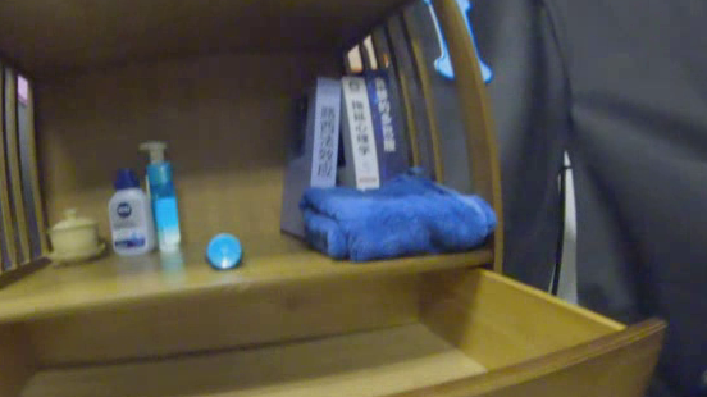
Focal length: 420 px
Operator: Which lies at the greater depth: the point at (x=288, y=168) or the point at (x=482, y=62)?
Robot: the point at (x=482, y=62)
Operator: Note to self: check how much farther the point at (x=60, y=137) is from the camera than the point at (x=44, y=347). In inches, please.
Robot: The gap is 8.9 inches.
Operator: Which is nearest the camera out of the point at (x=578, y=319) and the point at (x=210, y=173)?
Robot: It looks like the point at (x=578, y=319) is nearer.
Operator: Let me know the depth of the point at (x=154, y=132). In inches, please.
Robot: 25.1 inches.
